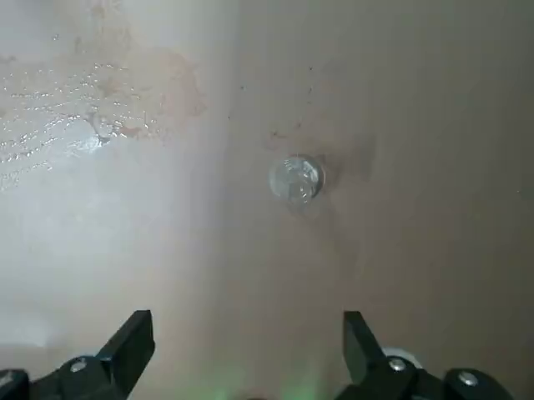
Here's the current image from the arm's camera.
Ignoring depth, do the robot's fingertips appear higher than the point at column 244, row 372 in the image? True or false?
True.
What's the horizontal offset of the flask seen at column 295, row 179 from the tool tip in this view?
2.2 in right.
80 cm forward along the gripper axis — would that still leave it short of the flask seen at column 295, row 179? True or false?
False.
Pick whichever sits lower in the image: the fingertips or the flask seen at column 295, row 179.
The fingertips.
